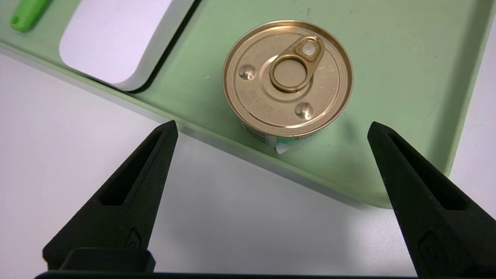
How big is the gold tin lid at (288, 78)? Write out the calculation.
Actual size ≈ 6.4 cm
Opposite edges: (223, 78), (352, 78)
Size in the image = 352 − 223 = 129 px
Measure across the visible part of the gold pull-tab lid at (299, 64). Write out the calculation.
Actual size ≈ 1.8 cm
Opposite edges: (284, 49), (311, 76)
Size in the image = √((311 − 284)² + (76 − 49)²) = 38 px
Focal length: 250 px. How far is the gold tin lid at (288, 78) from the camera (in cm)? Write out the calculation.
Distance from the camera = focal length × actual size ÷ size in the image = 250 × 6.4 ÷ 129 = 12.4 cm
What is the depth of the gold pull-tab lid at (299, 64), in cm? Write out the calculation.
Distance from the camera = focal length × actual size ÷ size in the image = 250 × 1.8 ÷ 38 = 11.8 cm
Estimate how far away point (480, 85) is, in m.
0.15
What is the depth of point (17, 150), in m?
0.17
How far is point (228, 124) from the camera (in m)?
0.16
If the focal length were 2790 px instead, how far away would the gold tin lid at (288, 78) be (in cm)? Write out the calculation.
Distance from the camera = focal length × actual size ÷ size in the image = 2790 × 6.4 ÷ 129 = 138.4 cm
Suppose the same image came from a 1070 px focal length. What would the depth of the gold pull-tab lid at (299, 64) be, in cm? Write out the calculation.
Distance from the camera = focal length × actual size ÷ size in the image = 1070 × 1.8 ÷ 38 = 50.7 cm
